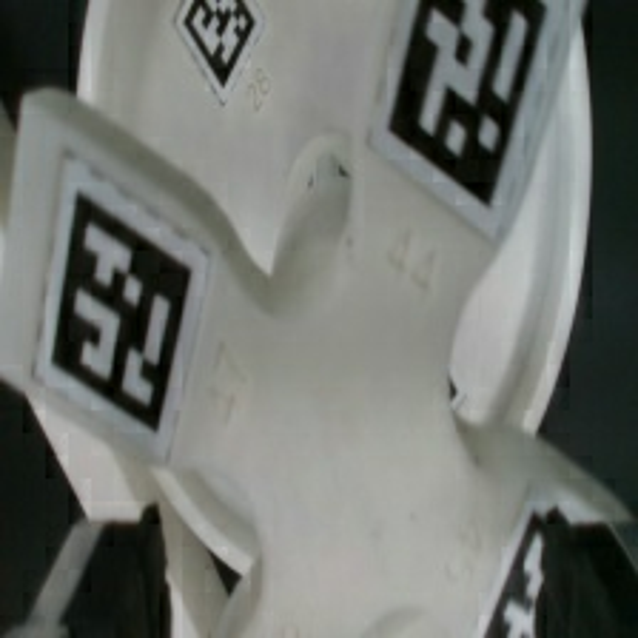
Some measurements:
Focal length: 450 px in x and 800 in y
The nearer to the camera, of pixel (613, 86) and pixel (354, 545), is pixel (354, 545).
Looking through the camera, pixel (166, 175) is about 7.9cm away.
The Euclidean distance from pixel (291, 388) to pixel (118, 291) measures 3.2cm.
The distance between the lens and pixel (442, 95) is 7.4cm.
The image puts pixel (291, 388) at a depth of 8.3cm.
